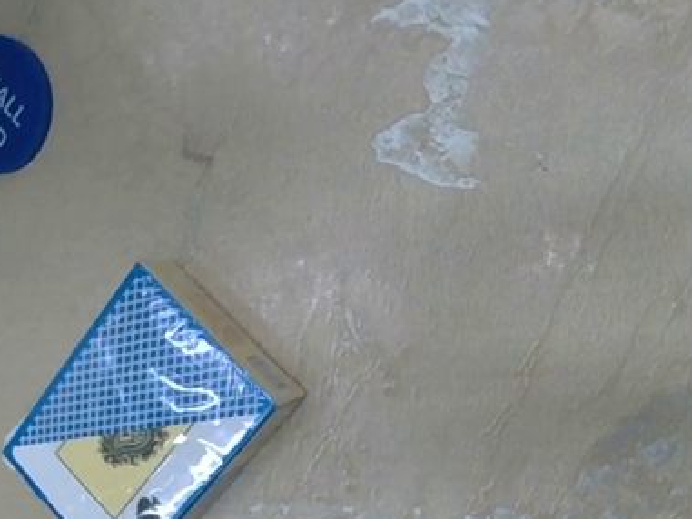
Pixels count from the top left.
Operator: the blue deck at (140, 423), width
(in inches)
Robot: I'd estimate 2.6 in.
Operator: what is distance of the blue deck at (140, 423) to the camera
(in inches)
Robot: Approximately 10.0 in.
